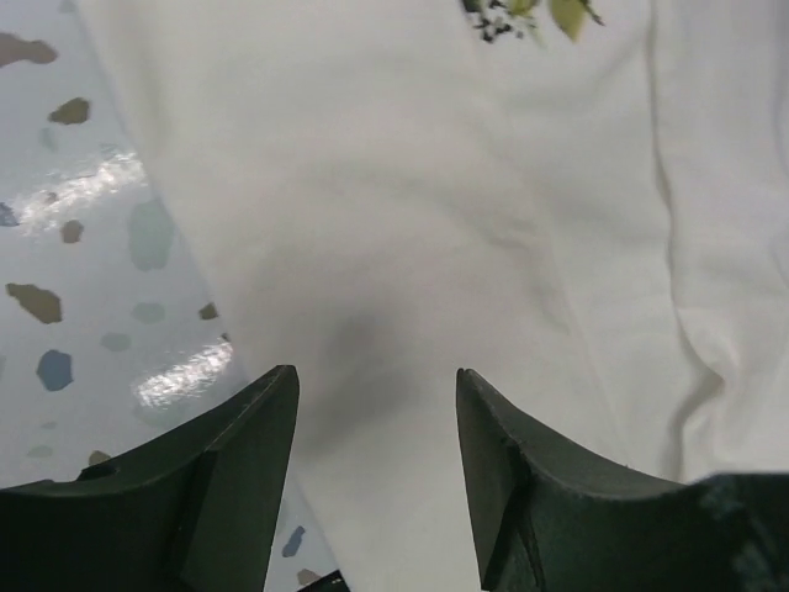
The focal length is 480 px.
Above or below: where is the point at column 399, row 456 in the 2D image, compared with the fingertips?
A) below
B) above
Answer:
A) below
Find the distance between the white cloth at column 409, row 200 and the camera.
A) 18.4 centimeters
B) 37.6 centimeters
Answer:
A) 18.4 centimeters
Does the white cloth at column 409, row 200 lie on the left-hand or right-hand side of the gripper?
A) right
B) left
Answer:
A) right
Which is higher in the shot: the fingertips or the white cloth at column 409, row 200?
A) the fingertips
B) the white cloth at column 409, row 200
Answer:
B) the white cloth at column 409, row 200
